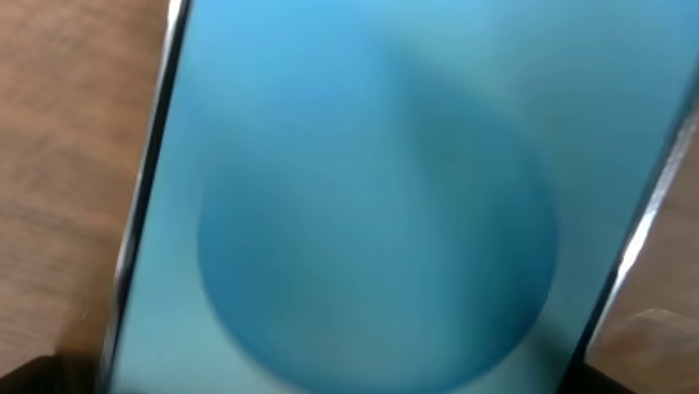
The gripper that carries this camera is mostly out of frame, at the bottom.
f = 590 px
**Do I correct left or right to get aligned with the phone?**
Right.

**For alignment with the phone, how much vertical motion in the tool frame does the gripper need?**
1.6 inches up.

**Estimate how far from the lens the phone is.**
About 3.1 inches.

